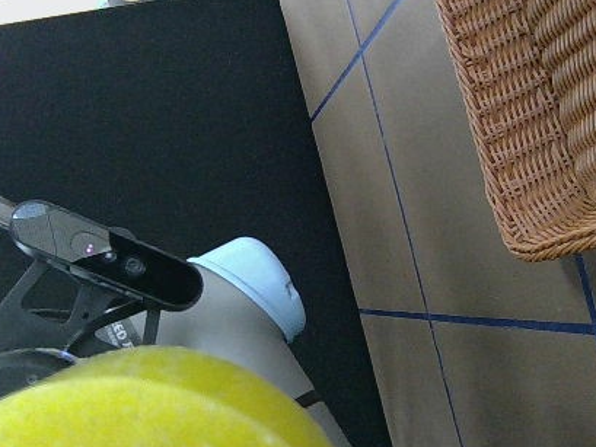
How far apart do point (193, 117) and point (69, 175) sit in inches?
10.61

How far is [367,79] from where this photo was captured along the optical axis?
3.267 ft

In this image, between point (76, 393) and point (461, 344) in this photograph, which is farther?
point (461, 344)

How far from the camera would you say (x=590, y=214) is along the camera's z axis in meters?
0.510

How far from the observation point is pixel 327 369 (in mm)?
1341

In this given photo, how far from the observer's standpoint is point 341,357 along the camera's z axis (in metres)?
1.347

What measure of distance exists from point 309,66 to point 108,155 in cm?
43.0

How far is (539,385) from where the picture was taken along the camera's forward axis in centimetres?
69.3

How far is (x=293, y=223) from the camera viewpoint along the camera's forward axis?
1.366 m

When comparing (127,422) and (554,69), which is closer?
(127,422)

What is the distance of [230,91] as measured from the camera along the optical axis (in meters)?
1.382

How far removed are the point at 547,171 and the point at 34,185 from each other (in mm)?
1036

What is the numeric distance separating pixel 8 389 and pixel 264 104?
1165 mm

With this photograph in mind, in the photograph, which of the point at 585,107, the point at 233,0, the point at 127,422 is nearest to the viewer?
the point at 127,422

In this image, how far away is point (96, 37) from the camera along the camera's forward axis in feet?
4.442

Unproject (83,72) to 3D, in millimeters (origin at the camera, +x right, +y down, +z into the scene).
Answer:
(-426, -301, 1341)

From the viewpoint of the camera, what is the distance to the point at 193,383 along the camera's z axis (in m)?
0.110

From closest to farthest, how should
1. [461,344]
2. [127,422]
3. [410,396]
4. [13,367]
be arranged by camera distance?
1. [127,422]
2. [13,367]
3. [461,344]
4. [410,396]

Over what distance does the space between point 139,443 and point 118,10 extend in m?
1.386

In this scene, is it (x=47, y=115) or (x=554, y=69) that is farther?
(x=47, y=115)

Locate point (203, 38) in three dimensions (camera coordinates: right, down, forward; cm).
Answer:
(-19.4, -37.8, 138.7)

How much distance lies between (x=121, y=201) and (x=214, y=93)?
289 millimetres

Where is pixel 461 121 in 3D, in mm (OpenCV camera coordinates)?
(175, -110, 734)
